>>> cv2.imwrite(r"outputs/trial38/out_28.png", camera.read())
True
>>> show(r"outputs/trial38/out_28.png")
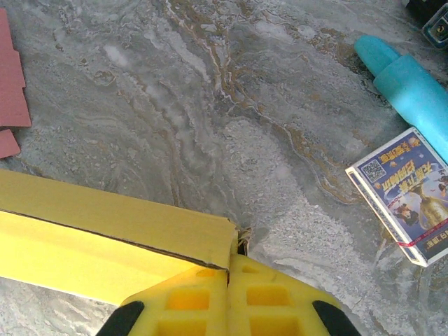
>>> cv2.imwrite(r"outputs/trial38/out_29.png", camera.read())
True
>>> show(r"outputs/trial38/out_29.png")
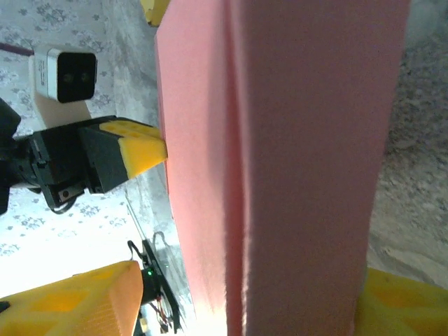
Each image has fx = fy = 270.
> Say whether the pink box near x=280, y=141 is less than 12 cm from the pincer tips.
yes
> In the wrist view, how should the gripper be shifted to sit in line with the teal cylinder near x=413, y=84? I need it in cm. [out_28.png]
Roughly 14.3 cm to the right and 4.2 cm up.
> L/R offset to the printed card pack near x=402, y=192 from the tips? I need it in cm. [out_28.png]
Maybe 13.4 cm to the right.
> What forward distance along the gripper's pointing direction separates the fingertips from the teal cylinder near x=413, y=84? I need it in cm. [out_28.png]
That'd be 14.4 cm.
